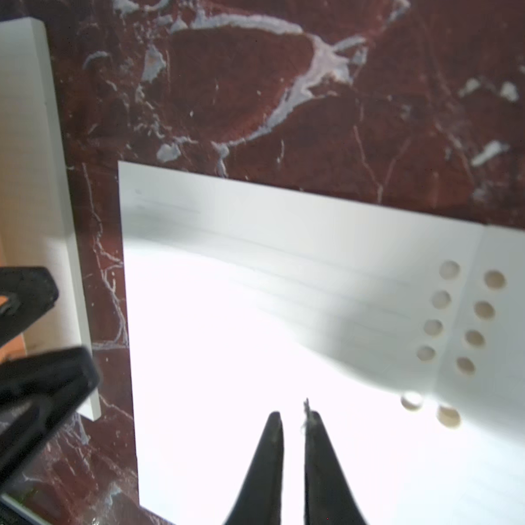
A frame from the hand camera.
In the camera image, is it false that the notebook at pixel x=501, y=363 isn't on the lined page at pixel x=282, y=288's left?
no
If the arm adds an item to the right end of the row formed by the lined page and the notebook, which one does it go next to, the notebook or the lined page?
the notebook
